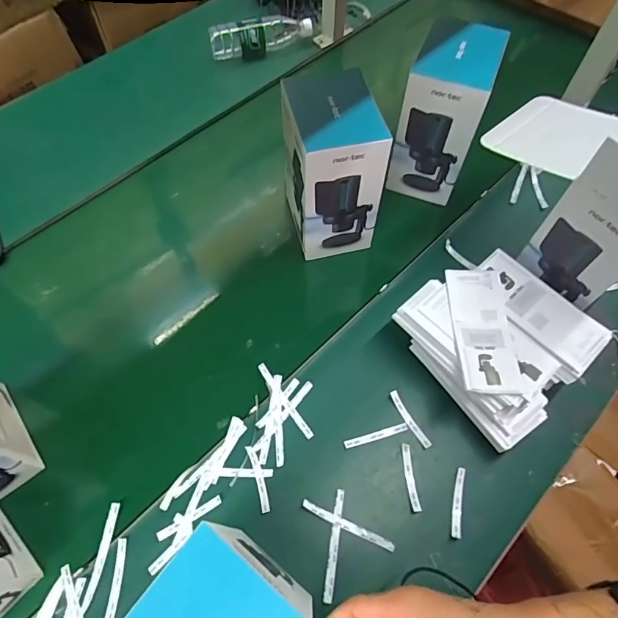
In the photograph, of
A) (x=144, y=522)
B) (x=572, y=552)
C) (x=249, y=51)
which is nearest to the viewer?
(x=144, y=522)

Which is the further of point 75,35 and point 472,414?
point 75,35

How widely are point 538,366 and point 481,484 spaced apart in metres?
0.172

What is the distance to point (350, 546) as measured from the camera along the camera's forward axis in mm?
551

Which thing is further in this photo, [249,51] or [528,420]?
[249,51]

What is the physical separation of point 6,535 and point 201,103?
3.043 ft

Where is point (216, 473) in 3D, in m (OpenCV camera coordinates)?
(-0.122, 0.216, 0.588)

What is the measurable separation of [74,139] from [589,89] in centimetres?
105.8

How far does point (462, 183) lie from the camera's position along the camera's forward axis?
2.604ft

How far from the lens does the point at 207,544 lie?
1.130 ft

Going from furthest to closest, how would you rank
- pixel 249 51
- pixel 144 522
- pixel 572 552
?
pixel 249 51 → pixel 572 552 → pixel 144 522

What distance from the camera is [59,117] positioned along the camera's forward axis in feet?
3.352

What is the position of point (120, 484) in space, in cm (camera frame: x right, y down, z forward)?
(-31.4, 29.1, 74.4)

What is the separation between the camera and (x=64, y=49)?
3.321 feet

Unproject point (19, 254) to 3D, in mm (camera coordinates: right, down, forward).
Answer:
(-932, -176, 1441)

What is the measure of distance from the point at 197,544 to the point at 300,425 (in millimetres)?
286

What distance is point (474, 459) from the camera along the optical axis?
0.601m

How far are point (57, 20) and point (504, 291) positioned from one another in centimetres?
106.6

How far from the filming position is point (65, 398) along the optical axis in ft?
2.405

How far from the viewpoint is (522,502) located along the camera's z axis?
583 mm

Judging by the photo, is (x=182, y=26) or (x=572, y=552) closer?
(x=572, y=552)

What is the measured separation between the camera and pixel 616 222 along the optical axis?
0.508m
